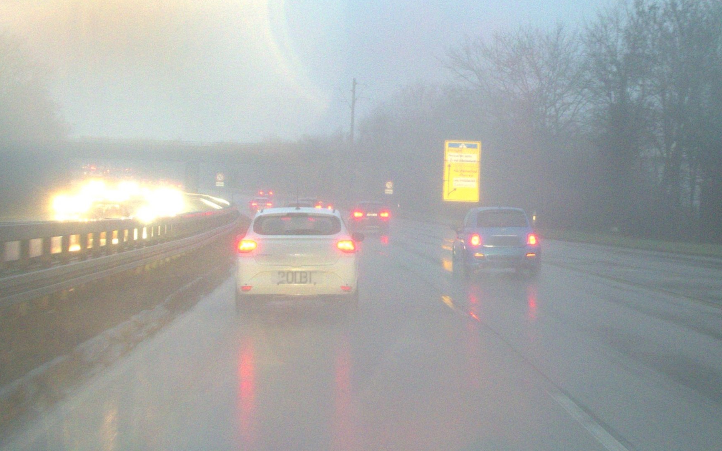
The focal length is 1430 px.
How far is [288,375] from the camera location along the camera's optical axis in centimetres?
1861

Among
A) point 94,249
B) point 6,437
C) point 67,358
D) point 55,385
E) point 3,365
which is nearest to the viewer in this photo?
point 6,437

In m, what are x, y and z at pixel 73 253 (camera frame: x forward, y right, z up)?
(19.85, -4.00, -0.39)

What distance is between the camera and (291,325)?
18570 millimetres

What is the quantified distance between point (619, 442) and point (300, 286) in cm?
963

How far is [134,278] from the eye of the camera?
25358mm

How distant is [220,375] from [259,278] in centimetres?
135

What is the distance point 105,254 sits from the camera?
22.4 meters

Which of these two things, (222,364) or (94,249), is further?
(94,249)

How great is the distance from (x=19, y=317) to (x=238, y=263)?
10.2ft

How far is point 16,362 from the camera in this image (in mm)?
12463

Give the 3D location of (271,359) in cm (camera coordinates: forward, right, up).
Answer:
(1855, -117, -173)

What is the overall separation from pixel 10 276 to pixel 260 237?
3.84m

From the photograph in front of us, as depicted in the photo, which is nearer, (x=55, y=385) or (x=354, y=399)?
(x=55, y=385)

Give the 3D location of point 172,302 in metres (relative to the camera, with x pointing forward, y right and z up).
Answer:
(21.07, -2.78, -1.13)

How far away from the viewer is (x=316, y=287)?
1855 centimetres

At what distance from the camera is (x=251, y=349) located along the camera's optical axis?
1852 cm

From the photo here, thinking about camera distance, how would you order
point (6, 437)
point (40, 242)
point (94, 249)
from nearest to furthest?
point (6, 437) < point (40, 242) < point (94, 249)

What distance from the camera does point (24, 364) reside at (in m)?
12.4

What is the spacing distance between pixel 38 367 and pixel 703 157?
53.8 m

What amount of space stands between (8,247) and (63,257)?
9.11ft

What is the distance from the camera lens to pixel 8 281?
52.1 feet

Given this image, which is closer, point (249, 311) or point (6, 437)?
point (6, 437)
